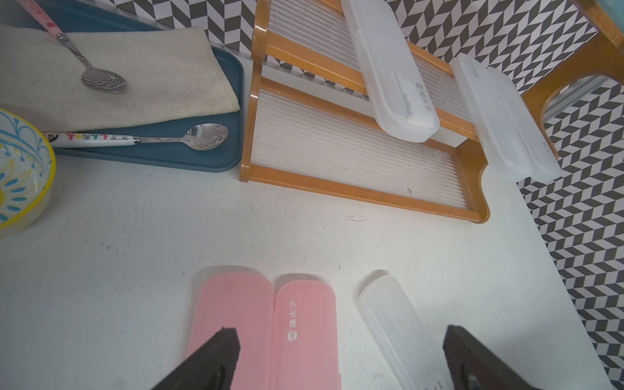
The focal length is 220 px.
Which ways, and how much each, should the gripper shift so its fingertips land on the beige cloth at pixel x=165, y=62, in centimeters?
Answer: Left: 22.9 cm, up: 12.0 cm, forward: 29.7 cm.
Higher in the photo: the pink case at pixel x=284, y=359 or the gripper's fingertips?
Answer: The gripper's fingertips.
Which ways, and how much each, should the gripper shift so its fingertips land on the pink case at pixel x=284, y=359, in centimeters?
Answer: Left: 5.0 cm, down: 16.3 cm, forward: 8.3 cm.
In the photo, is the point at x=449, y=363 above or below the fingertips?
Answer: Below.
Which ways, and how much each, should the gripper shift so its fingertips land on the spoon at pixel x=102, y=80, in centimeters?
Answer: Left: 26.8 cm, up: 9.7 cm, forward: 23.2 cm.
